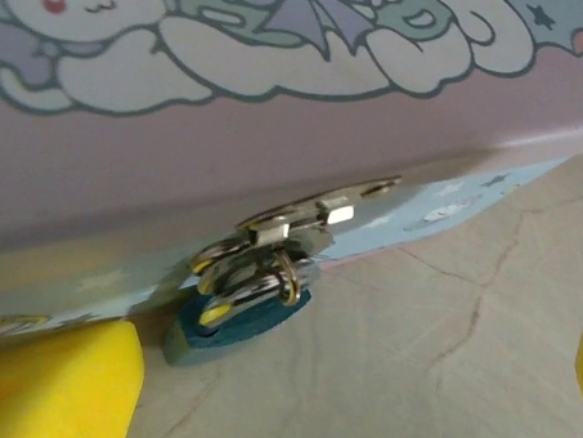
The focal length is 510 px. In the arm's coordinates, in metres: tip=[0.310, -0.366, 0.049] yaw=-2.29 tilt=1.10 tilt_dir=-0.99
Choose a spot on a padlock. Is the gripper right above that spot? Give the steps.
Padlock: pixel (256, 275)
Where the gripper would land: (299, 375)
Offset right in the picture: about -0.022 m
Offset up in the picture: about 0.009 m
Picture right, in the arm's axes = (cos(yaw), sin(yaw)) = (cos(-2.29), sin(-2.29)) = (-0.659, -0.752)
Picture up, in the arm's axes = (-sin(yaw), cos(yaw)) = (0.752, -0.659)
Move = offset right * picture right + offset up * picture up = -0.022 * (-0.659, -0.752) + 0.009 * (0.752, -0.659) = (0.021, 0.011) m
New position = tip + move = (0.310, -0.366) + (0.021, 0.011) = (0.331, -0.355) m
Distance to move = sqrt(0.021^2 + 0.011^2) = 0.024 m
Lined up (within 0.02 m)? 0.024 >= 0.02, so no
